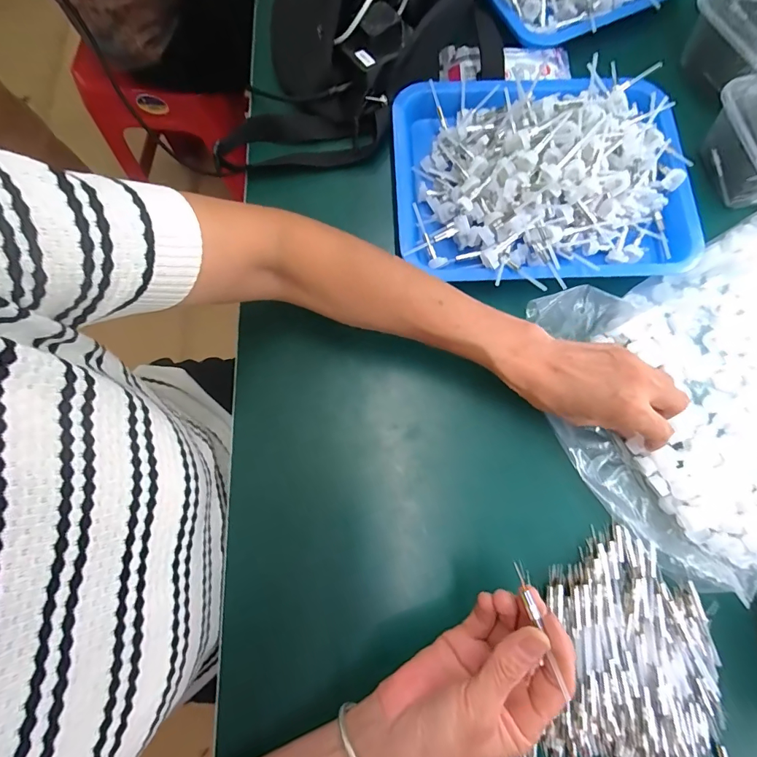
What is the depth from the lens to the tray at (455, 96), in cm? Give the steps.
Edges: (394, 185), (690, 177)
Real span parallel to the image plane ~ 27.9 cm
Span in pixels = sqrt((690 - 394)**2 + (185 - 177)**2) = 296 px
Focal length ~ 420 px
Distance = focal length * real span / span in pixels = 420 * 27.9 / 296 = 39.6 cm
